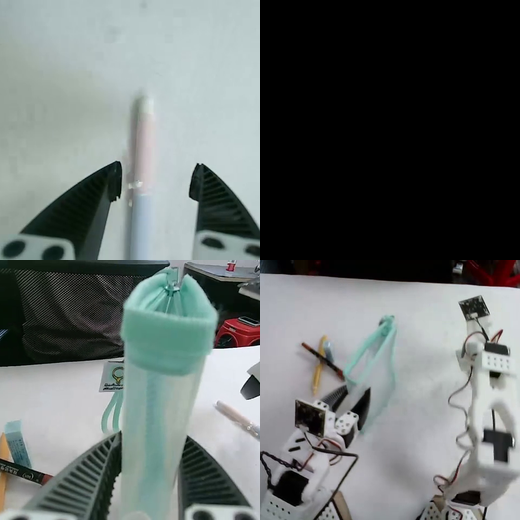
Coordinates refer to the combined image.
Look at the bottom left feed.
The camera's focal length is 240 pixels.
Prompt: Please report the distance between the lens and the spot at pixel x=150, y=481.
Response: Approx. 12 centimeters

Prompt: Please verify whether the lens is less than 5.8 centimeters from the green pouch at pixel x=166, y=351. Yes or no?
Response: No

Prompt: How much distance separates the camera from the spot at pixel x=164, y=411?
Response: Approx. 10 centimeters

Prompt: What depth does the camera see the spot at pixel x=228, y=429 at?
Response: Approx. 32 centimeters

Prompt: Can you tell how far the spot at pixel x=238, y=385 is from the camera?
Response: Approx. 41 centimeters

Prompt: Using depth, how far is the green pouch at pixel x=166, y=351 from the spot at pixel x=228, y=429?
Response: Approx. 28 centimeters

